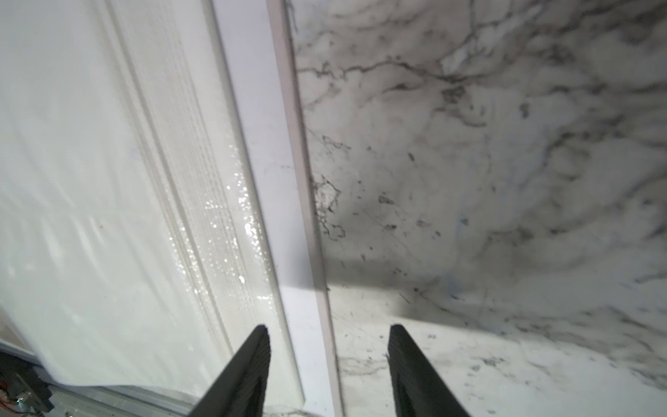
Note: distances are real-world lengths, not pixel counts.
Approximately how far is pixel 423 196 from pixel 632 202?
53mm

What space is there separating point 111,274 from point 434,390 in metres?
0.167

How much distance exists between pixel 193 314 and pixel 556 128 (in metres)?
0.172

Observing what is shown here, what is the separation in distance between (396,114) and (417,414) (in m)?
0.078

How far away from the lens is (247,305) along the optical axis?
13.1 centimetres

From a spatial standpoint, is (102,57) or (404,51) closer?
(404,51)

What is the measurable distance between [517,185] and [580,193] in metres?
0.016

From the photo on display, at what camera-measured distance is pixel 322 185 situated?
9.4 cm

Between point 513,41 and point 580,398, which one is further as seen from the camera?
point 580,398

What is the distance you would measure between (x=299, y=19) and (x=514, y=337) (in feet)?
0.411

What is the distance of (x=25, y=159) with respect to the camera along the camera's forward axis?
12.0cm

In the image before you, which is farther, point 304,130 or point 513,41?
point 304,130

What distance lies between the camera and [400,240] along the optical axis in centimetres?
9.4

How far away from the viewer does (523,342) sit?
0.098m

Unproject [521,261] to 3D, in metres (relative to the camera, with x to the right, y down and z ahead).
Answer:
(0.061, 0.016, 0.086)

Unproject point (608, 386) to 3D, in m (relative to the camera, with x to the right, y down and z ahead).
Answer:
(0.098, 0.058, 0.095)

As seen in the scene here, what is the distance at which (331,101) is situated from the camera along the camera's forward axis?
81 millimetres

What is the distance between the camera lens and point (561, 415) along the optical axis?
106 millimetres

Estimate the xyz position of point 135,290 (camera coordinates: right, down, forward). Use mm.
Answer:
(-111, 42, 144)

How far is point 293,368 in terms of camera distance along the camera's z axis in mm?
142

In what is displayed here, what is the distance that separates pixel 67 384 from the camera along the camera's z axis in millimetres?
253
